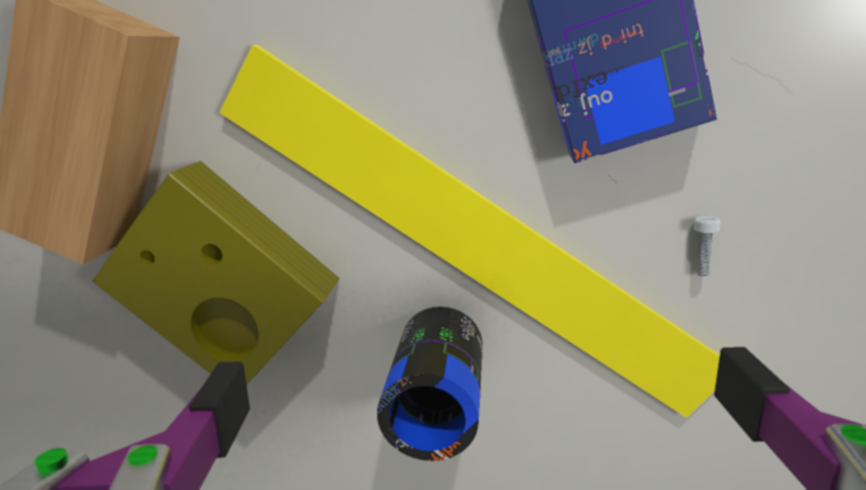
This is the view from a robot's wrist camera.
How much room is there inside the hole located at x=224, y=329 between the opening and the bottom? 0.6 cm
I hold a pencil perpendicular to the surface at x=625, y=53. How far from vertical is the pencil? 0 degrees
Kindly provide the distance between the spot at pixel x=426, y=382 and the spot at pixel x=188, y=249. 9.3 cm
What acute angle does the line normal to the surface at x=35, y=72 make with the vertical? 0 degrees
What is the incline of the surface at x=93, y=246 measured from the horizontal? 90 degrees
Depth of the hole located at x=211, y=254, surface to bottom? 0.5 cm
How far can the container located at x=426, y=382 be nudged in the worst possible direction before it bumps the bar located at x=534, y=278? 1.5 cm
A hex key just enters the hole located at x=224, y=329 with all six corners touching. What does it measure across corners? 2.5 cm
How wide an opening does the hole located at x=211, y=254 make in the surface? 0.8 cm
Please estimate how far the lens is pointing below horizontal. 70 degrees
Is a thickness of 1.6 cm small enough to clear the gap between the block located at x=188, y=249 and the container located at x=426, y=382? Yes
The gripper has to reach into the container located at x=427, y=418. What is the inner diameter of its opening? 2.4 cm
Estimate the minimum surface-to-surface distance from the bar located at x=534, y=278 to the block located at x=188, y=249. 2.1 cm
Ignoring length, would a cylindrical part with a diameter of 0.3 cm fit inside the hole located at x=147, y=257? Yes
